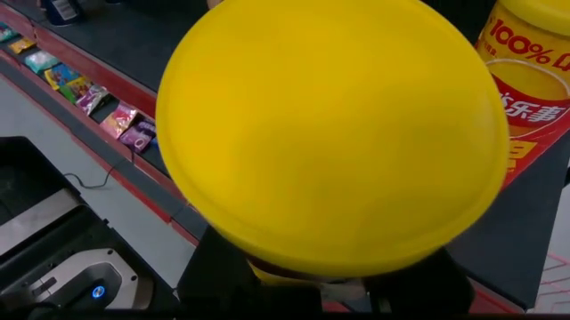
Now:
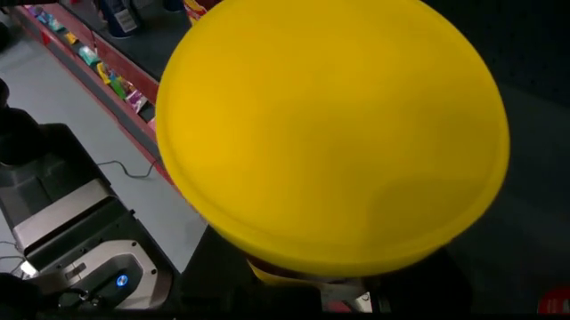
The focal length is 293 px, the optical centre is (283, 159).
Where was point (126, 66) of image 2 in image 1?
[65, 49]
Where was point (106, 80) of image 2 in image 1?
[55, 86]
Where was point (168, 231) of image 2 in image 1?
[127, 237]
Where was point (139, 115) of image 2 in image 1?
[91, 117]
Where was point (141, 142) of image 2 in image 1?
[96, 152]
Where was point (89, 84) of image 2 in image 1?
[39, 98]
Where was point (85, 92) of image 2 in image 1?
[34, 107]
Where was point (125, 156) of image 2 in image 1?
[79, 167]
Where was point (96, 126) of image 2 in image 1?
[48, 139]
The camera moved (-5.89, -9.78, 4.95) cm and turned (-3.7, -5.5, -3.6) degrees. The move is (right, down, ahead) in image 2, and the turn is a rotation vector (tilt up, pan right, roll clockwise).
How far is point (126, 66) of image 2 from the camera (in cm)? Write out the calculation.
Match in image 1: (65, 49)
Lens distortion: small
With the camera's turn undone = (65, 49) rotated by (3.7, 5.5, 3.6) degrees = (108, 22)
Shift in y = 22 − 66 = -44 px
Pixels from centre = 22 − 159 = -137 px
Depth = (focal length × move down − pixels from centre × move ahead) ÷ shift = (293 × (-9.78) − (-137) × 4.95) ÷ (-44) = (-2865.54 − (-678.15)) ÷ (-44) = -2187.39 ÷ (-44) = 49.7 cm
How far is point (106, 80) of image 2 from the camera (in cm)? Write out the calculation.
Match in image 1: (55, 86)
Lens distortion: small
With the camera's turn undone = (55, 86) rotated by (3.7, 5.5, 3.6) degrees = (99, 58)
Shift in y = 58 − 80 = -22 px
Pixels from centre = 58 − 159 = -101 px
Depth = (focal length × move down − pixels from centre × move ahead) ÷ shift = (293 × (-9.78) − (-101) × 4.95) ÷ (-22) = (-2865.54 − (-499.95)) ÷ (-22) = -2365.59 ÷ (-22) = 107.5 cm
